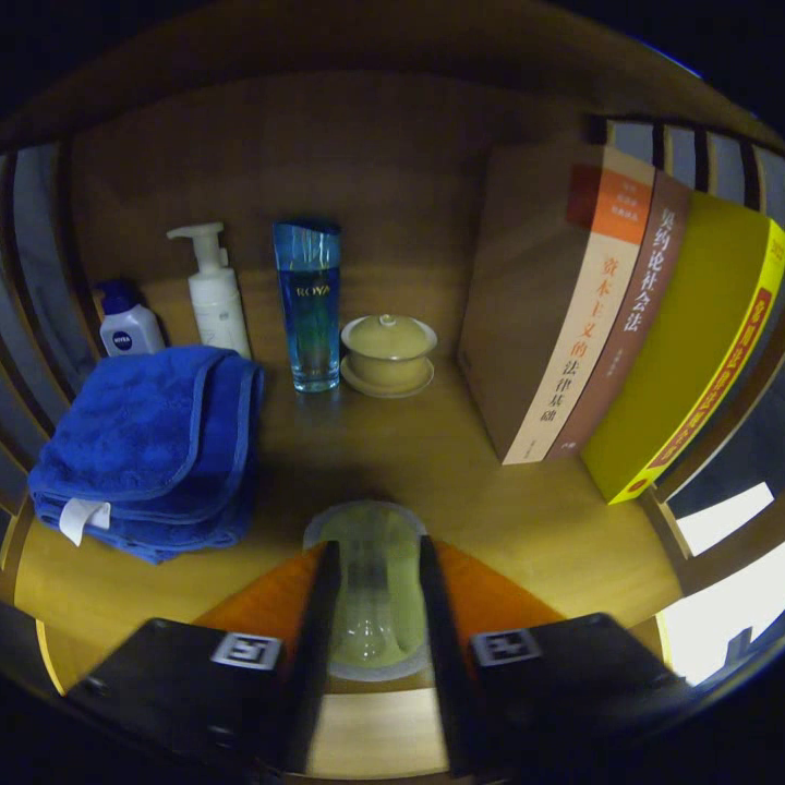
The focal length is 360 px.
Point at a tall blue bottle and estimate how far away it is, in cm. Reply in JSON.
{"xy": [308, 305], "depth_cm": 28.2}
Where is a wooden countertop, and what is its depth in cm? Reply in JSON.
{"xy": [517, 512], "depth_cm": 24.2}
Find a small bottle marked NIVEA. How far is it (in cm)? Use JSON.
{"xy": [129, 324], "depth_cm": 28.2}
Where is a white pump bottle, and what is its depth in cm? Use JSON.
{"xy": [215, 292], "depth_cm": 28.3}
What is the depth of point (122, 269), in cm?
27.8
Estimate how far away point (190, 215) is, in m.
0.25
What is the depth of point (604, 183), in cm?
11.8
